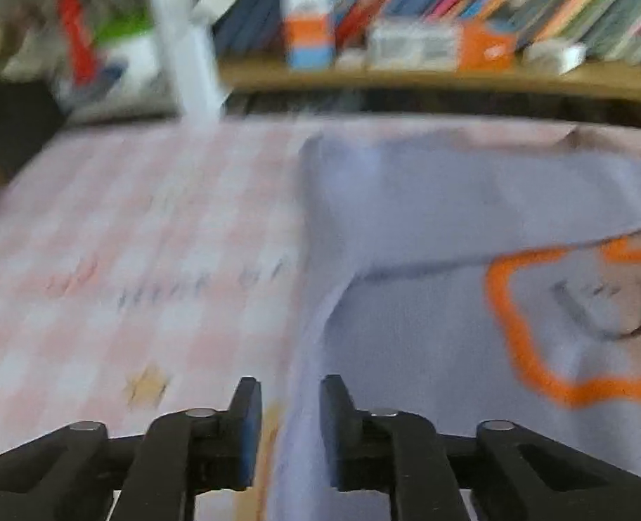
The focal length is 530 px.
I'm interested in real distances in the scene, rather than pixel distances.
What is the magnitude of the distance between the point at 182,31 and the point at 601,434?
477 millimetres

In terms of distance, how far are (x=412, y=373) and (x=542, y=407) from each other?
0.067 m

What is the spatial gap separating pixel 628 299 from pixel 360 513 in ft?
0.665

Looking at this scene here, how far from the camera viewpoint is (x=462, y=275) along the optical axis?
30.5 centimetres

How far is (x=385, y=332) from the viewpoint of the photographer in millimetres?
276

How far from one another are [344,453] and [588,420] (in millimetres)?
180

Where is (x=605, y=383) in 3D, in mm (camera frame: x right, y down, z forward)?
(146, 62, 235)

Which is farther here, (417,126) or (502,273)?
(417,126)

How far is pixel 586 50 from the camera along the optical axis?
501 mm

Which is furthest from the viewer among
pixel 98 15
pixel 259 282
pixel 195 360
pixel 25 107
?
pixel 98 15

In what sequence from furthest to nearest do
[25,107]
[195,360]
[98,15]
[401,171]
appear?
[98,15] > [25,107] > [401,171] > [195,360]

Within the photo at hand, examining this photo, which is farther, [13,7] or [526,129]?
[13,7]

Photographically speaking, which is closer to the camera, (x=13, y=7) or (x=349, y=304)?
(x=349, y=304)

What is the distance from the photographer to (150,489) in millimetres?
70

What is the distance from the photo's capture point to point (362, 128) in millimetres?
485

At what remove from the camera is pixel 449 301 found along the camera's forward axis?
290mm

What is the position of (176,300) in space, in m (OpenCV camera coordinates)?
(-0.090, 0.025, 0.321)

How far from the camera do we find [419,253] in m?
0.316

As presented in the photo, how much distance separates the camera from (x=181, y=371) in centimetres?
27.6

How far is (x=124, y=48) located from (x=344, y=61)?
25.7 cm

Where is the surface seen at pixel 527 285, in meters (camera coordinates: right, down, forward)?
(0.122, 0.014, 0.294)

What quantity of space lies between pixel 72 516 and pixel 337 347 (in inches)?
8.34

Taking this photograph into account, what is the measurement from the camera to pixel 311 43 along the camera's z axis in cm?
49.5
